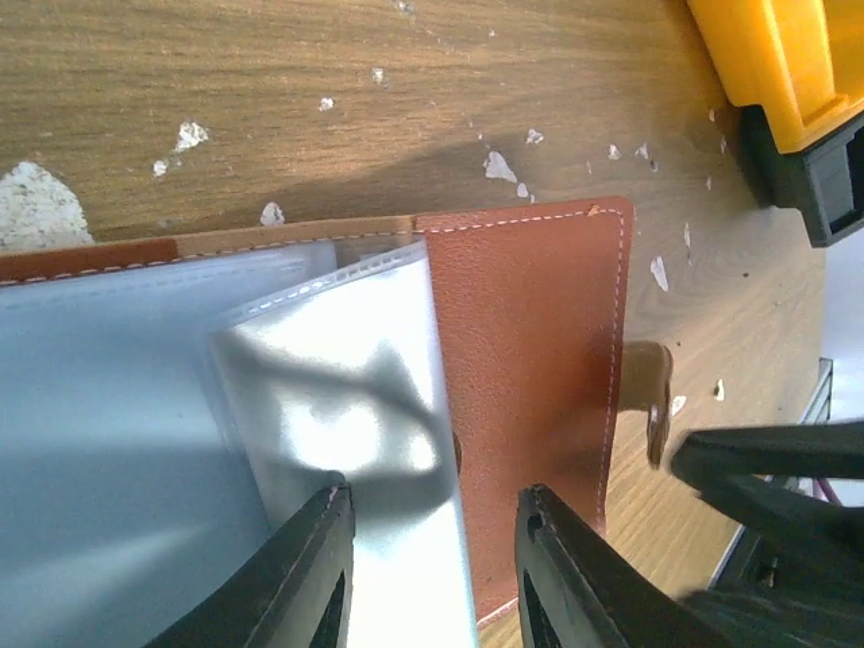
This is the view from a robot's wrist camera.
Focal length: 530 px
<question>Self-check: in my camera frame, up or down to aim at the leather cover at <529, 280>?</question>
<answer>Up</answer>
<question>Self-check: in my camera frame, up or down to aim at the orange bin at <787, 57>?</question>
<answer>Up</answer>
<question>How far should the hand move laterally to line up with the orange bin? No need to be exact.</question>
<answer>Right 14 centimetres</answer>
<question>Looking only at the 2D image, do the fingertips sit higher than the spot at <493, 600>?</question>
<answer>Yes</answer>
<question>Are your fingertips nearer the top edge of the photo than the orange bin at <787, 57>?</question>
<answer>No</answer>
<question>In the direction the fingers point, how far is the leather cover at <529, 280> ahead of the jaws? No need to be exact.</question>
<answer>Roughly 5 centimetres</answer>
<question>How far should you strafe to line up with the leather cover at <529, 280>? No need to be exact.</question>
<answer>Right 2 centimetres</answer>
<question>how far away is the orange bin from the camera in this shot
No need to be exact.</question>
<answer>Roughly 20 centimetres</answer>
